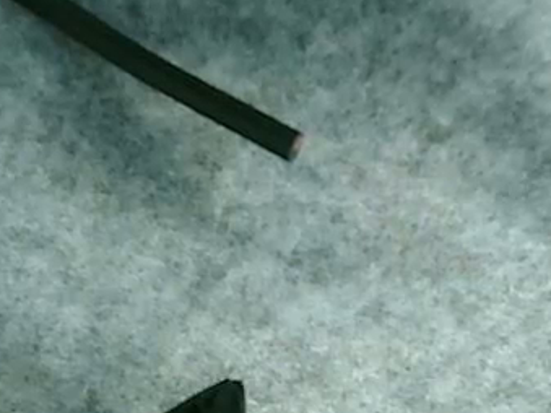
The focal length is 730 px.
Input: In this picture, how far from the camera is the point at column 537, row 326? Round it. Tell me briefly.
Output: Relative to the camera, the point at column 537, row 326 sits at a depth of 15cm.
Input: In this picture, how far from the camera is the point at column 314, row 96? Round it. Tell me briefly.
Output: Relative to the camera, the point at column 314, row 96 sits at a depth of 13cm.
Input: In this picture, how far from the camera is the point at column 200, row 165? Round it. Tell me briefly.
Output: Relative to the camera, the point at column 200, row 165 sits at a depth of 14cm.
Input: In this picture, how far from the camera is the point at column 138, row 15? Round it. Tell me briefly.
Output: Relative to the camera, the point at column 138, row 15 sits at a depth of 13cm.
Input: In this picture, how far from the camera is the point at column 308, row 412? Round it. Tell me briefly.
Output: Relative to the camera, the point at column 308, row 412 sits at a depth of 16cm.
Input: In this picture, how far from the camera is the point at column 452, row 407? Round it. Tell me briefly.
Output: Relative to the camera, the point at column 452, row 407 sits at a depth of 15cm.
